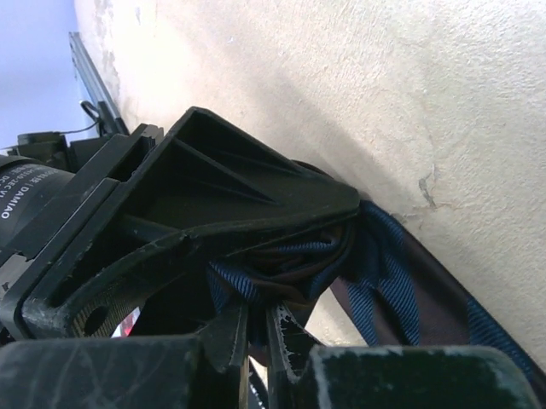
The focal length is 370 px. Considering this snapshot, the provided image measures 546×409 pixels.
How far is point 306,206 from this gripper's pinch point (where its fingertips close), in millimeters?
42

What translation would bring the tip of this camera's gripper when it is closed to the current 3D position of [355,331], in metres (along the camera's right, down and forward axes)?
(0.049, 0.030, 0.050)

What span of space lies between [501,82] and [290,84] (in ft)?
0.338

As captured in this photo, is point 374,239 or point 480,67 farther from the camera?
point 374,239

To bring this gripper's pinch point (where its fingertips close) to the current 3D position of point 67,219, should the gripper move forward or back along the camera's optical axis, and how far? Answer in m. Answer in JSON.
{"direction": "back", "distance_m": 0.032}

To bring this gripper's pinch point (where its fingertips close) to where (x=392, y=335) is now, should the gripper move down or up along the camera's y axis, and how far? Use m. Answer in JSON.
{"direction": "down", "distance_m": 0.020}

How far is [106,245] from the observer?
10.7cm

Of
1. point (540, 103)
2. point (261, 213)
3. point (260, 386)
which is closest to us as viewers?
point (540, 103)

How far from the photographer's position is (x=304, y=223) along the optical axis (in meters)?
0.141

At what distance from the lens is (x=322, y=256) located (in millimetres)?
151

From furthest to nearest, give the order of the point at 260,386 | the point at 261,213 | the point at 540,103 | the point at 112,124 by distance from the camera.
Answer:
the point at 112,124 → the point at 260,386 → the point at 261,213 → the point at 540,103

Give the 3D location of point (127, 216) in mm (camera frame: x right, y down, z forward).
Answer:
(-46, 4, 116)

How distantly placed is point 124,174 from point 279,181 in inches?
2.41

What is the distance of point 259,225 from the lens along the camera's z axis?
0.430 feet

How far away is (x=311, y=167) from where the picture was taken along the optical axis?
187 millimetres

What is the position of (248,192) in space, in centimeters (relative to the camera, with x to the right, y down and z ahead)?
(-1.0, -0.4, 14.4)

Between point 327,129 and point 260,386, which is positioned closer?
point 327,129

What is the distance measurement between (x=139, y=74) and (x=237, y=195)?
32.5 centimetres

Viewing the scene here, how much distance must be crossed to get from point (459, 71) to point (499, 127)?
0.022m

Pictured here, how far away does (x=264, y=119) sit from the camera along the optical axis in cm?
21.9

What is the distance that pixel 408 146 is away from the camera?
0.141 m

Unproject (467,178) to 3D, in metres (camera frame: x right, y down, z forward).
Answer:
(0.065, -0.009, 0.125)

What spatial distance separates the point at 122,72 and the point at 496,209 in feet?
1.524

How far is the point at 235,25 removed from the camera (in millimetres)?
221

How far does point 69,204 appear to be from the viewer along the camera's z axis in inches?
4.66

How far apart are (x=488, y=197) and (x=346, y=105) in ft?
0.228

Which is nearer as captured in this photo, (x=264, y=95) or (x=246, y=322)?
(x=246, y=322)
